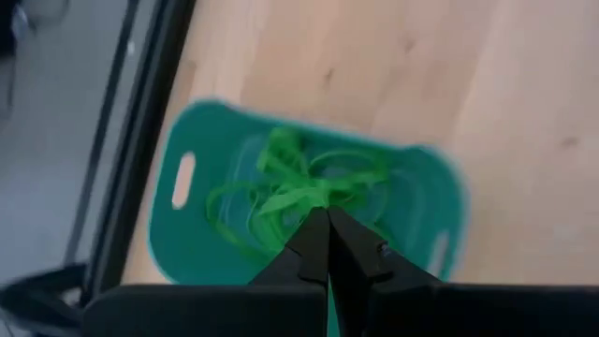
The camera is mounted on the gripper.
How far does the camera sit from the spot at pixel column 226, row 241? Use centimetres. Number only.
21.2
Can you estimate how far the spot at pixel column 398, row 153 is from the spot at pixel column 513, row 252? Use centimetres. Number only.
8.5
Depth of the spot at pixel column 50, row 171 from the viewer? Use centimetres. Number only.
152.8
